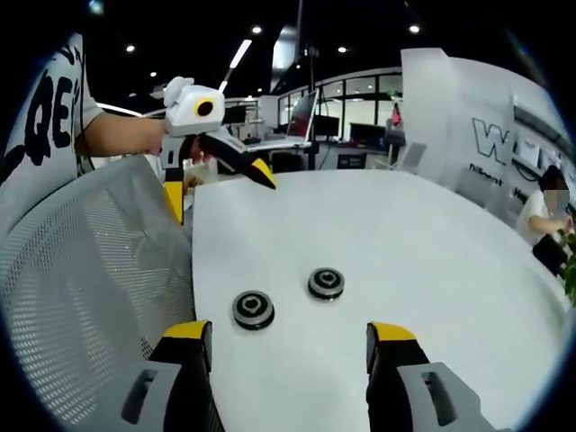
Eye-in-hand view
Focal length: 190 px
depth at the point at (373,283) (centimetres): 23.0
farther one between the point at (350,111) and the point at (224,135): point at (350,111)
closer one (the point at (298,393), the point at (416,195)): point at (298,393)
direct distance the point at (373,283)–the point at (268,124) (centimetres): 490.3
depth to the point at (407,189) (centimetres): 64.8
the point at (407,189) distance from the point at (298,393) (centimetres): 76.7
